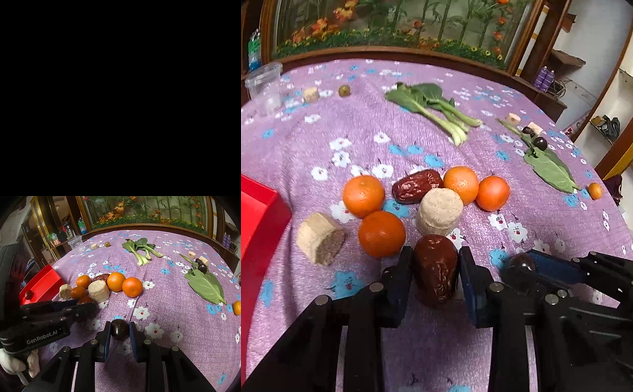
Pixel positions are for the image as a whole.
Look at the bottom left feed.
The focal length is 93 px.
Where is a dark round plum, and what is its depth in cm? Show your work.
Position in the image: (120, 329)
Edge pixels: (119, 318), (120, 340)
Apparent span = √((120 - 119)² + (340 - 318)²) = 22 px
Real span ≈ 2.9 cm
Depth = focal length × real span / apparent span = 93 × 2.9 / 22 = 12.3 cm
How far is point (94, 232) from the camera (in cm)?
112.0
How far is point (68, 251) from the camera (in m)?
1.39
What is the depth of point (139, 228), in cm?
89.8
